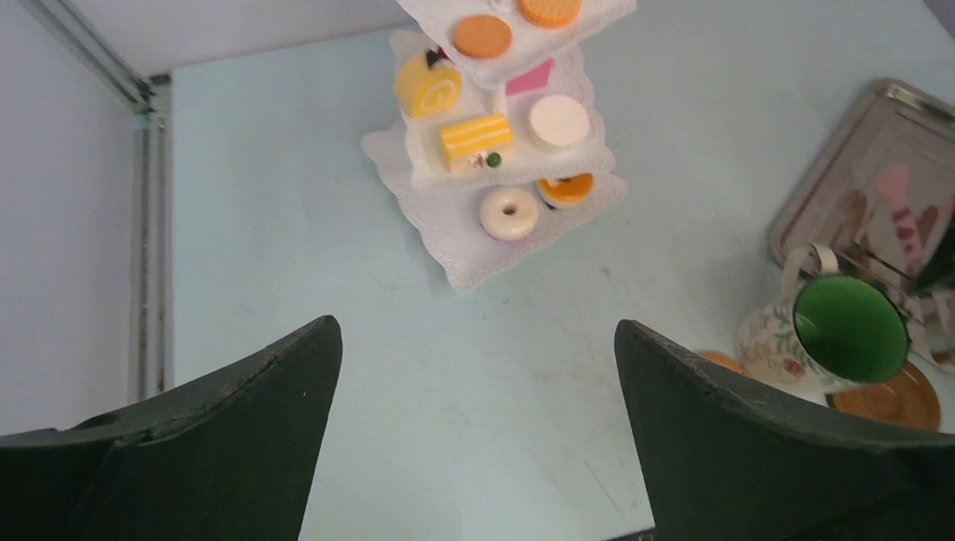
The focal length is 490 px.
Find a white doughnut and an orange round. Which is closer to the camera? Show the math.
White doughnut: pixel (508, 205), depth ≈ 56.5 cm
Orange round: pixel (482, 33), depth ≈ 35.6 cm
Depths: 35.6 < 56.5
Answer: orange round
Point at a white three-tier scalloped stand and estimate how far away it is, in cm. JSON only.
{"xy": [485, 259], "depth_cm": 55.9}
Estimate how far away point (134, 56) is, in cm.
64.8
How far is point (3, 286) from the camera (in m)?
0.44
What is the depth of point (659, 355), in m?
0.12
